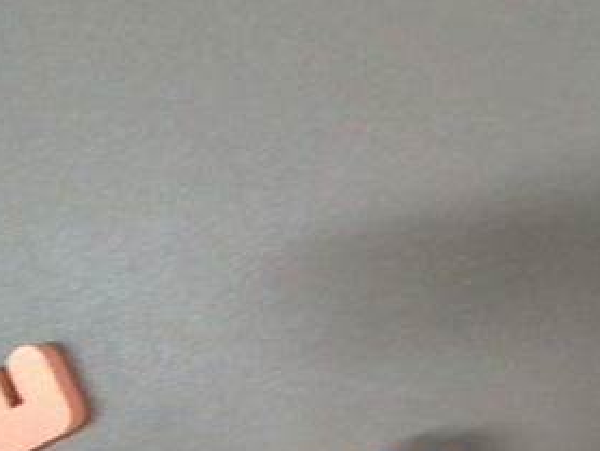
A string stretched from the point at (x=188, y=357) to the point at (x=229, y=421) would measure 1.6 centimetres.
A string stretched from the point at (x=221, y=31) to the point at (x=385, y=61) would measure 3.5 centimetres.
A string stretched from the point at (x=182, y=376) to the point at (x=508, y=24) would measure 10.3 centimetres.
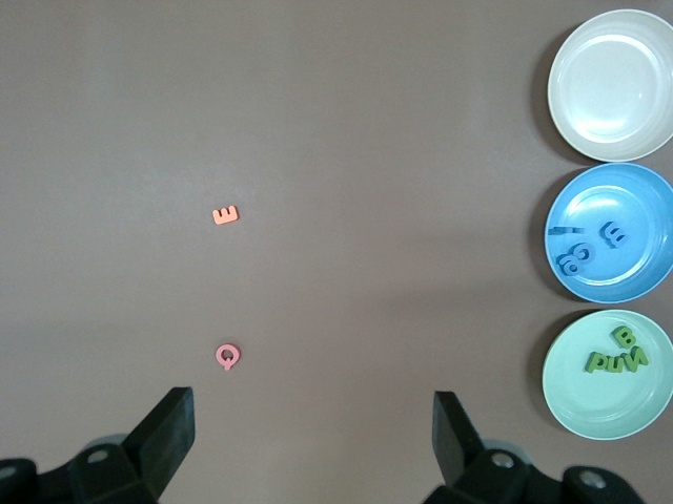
A string stretched from the point at (x=348, y=148) to the point at (x=610, y=18) would measure 38.5 centimetres.
A string stretched from the point at (x=379, y=390) to the point at (x=77, y=151) would measure 54.9 centimetres.
A string stretched from the point at (x=516, y=56) to the point at (x=587, y=310) would measure 38.2 centimetres.
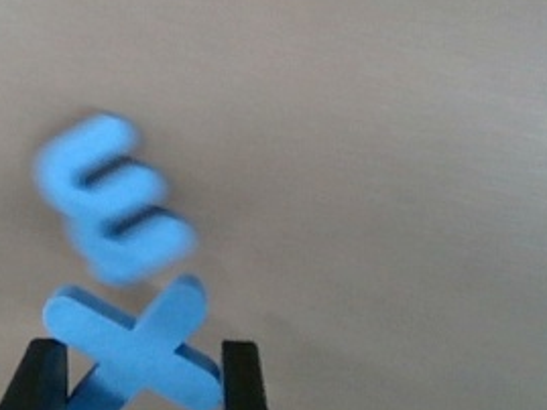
A string stretched from the point at (x=434, y=1) to the point at (x=310, y=301) would measure 8.0 centimetres.
A string stretched from the point at (x=379, y=390) to the point at (x=257, y=110) would measure 7.9 centimetres.
A string stretched from the point at (x=206, y=398) to the point at (x=454, y=145) would measure 8.6 centimetres.
